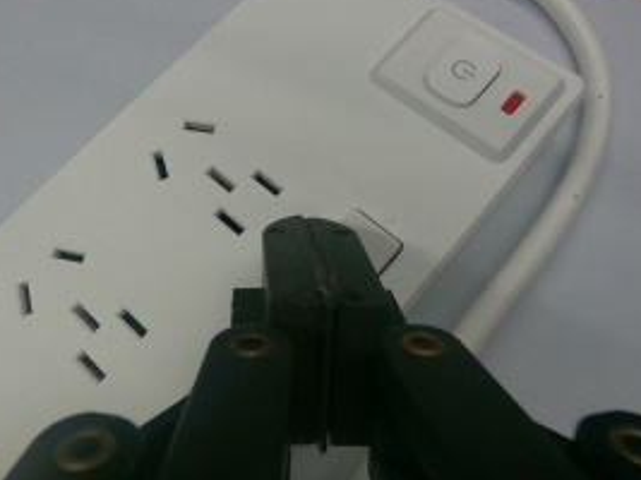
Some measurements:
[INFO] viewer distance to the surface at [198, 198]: 12.1 centimeters.
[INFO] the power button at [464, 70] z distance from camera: 12.8 centimeters.
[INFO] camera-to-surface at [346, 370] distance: 7.7 centimeters.
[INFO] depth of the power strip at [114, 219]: 11.9 centimeters.
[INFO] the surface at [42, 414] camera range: 10.4 centimeters.
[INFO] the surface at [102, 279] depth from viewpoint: 11.4 centimeters.
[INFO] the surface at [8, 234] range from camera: 11.8 centimeters.
